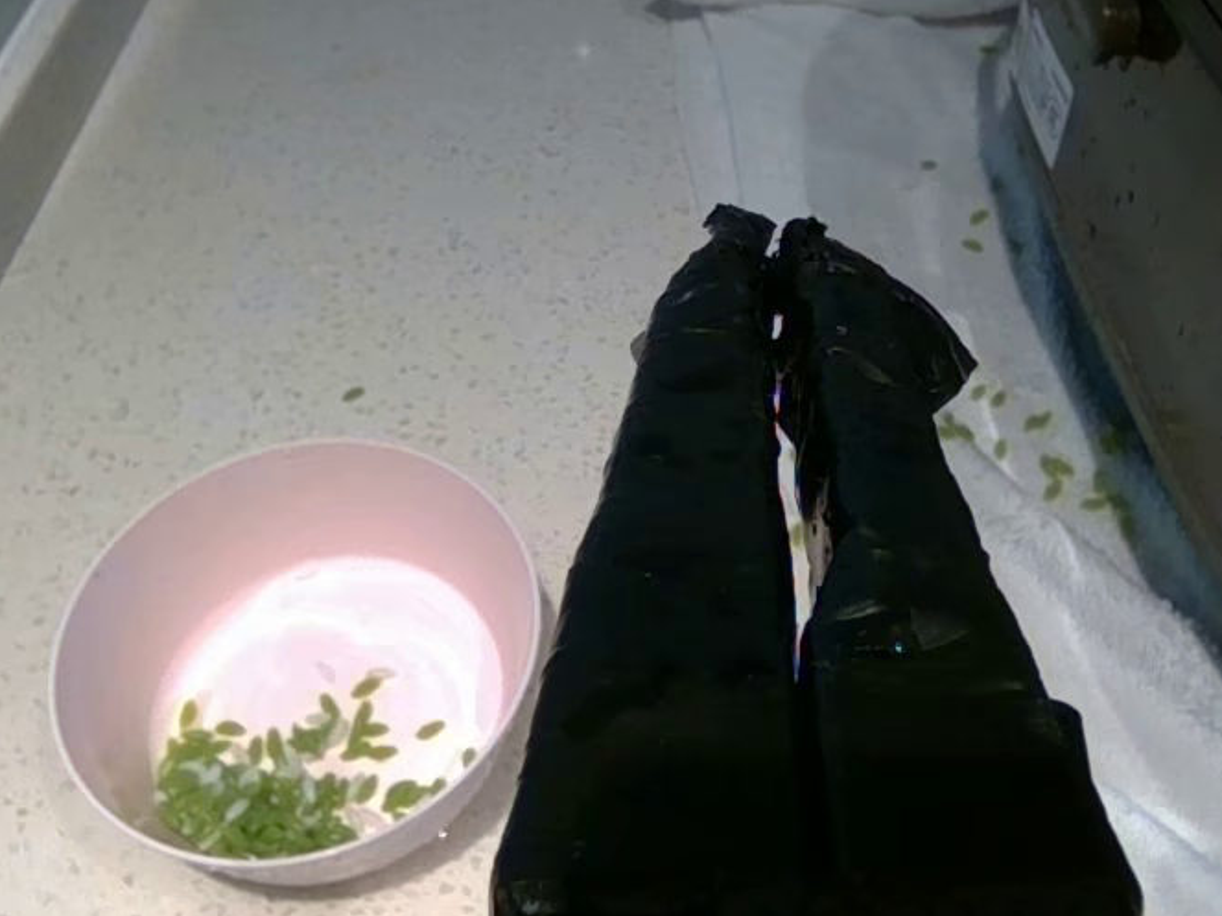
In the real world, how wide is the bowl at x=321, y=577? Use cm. 11.5
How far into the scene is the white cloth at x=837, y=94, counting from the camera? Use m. 0.516
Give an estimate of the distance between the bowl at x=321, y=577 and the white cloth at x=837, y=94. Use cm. 30.2
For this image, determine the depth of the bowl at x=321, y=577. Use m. 0.349
